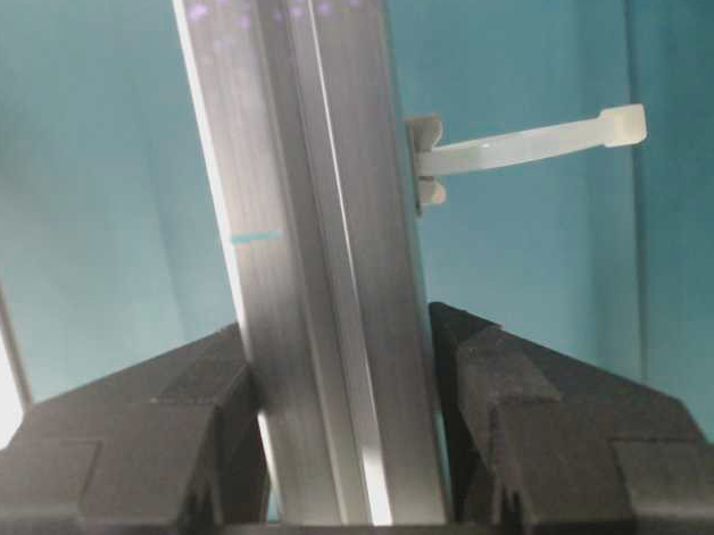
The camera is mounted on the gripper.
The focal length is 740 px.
The distance from the camera to the rail at (321,291) is 4.6 inches.
The distance from the camera to the spot at (182,342) is 21.9 inches.
The distance from the camera to the spot at (471,89) is 19.4 inches.
The distance from the camera to the spot at (126,124) is 20.5 inches.
